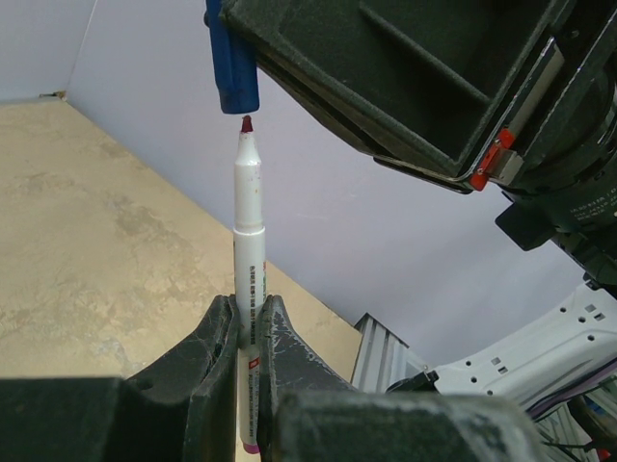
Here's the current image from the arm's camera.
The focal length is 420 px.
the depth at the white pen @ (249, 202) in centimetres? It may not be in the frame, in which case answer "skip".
around 11.8 centimetres

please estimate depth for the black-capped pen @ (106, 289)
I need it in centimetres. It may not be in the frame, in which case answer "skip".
skip

